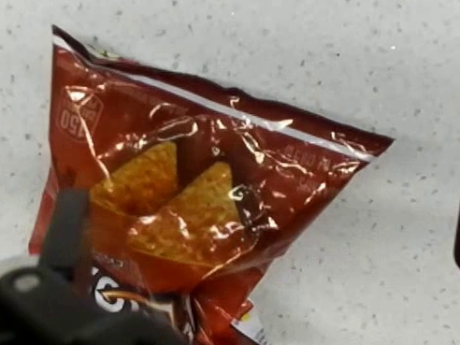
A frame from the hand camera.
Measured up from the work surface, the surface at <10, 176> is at zero centimetres.
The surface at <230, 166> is four centimetres above the work surface.
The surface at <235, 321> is four centimetres above the work surface.
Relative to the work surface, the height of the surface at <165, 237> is six centimetres.
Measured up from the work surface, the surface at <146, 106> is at four centimetres.
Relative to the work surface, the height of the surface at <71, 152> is four centimetres.
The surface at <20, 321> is nineteen centimetres above the work surface.
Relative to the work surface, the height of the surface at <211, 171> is five centimetres.
